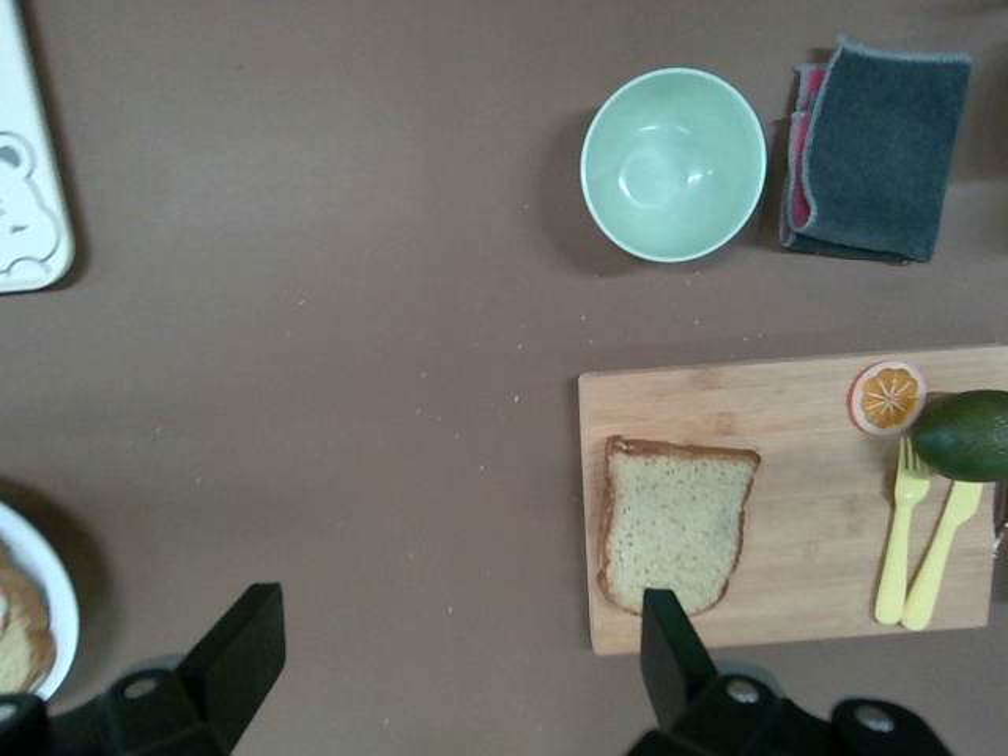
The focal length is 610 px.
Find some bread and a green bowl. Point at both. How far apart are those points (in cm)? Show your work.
Bread: at (670, 531), depth ~ 46.8 cm
Green bowl: at (673, 156), depth ~ 42.5 cm
Gap in the image plane ~ 27.3 cm
Depth gap = 46.8 - 42.5 = 4.3 cm
Total distance = sqrt(gap in the image plane**2 + depth gap**2) = sqrt(27.3**2 + 4.3**2) = 27.6 cm
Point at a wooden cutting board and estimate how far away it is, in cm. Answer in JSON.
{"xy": [821, 500], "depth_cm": 48.1}
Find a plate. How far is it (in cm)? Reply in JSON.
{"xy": [33, 555], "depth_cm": 46.8}
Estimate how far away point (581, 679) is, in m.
0.53
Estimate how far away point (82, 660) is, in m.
0.52
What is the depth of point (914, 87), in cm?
41.8
